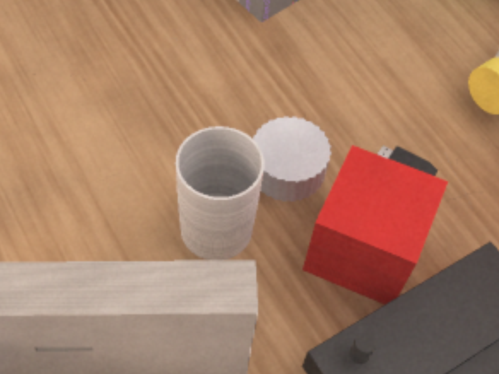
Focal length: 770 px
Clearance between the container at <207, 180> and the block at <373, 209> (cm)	3.1
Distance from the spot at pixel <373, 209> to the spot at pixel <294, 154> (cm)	6.9
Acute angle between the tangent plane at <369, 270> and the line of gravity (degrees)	0
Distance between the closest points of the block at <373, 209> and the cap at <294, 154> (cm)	1.1
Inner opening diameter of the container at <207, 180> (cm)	4.0
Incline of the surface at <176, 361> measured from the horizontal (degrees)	90
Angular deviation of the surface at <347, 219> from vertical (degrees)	90
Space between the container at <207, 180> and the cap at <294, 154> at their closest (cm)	1.5
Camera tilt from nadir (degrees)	33
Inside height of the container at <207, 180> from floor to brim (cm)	5.7
